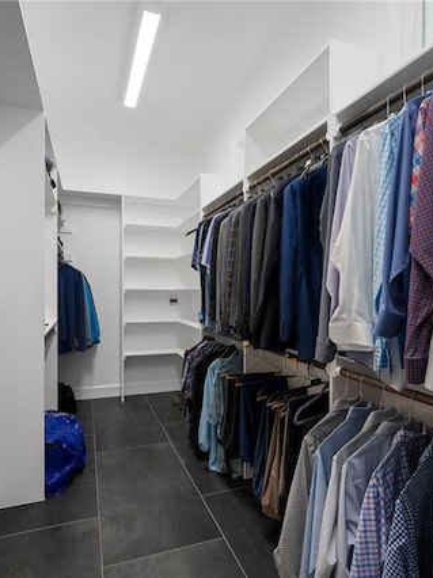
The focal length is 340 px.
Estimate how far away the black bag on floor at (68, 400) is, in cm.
329.9
